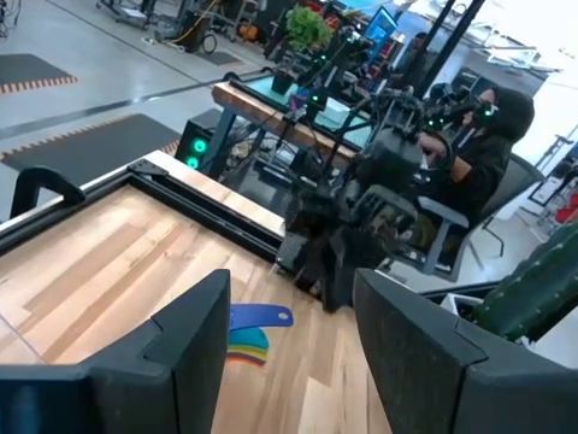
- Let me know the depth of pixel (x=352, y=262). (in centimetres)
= 42.7
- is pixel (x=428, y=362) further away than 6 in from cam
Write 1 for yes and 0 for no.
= 0
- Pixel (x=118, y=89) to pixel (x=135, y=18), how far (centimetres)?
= 253.7
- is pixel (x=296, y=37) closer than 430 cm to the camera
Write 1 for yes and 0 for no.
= 1
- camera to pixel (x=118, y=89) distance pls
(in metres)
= 3.421
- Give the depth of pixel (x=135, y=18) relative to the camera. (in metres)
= 5.284
